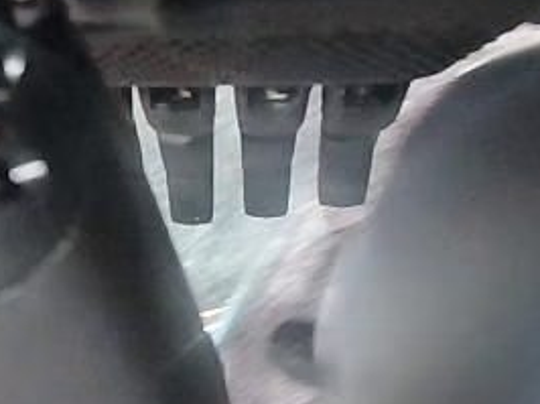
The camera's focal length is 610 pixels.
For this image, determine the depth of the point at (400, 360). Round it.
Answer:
10 cm
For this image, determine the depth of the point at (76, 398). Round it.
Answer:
7 cm
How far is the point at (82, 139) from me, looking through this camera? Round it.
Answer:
7 cm
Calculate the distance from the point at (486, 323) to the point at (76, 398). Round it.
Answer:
6 cm
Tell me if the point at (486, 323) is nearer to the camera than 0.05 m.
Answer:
no
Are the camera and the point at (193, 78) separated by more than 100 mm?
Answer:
no
